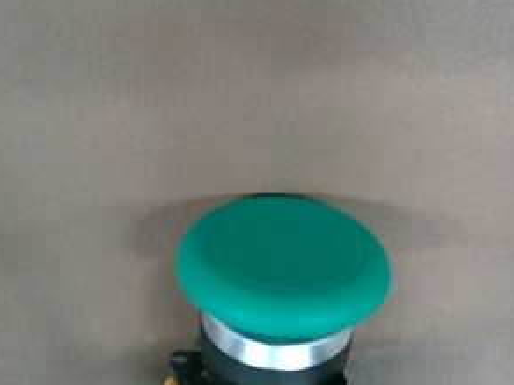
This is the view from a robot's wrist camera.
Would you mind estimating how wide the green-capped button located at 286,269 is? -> Roughly 3.7 cm
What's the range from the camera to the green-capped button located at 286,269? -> Roughly 11.7 cm
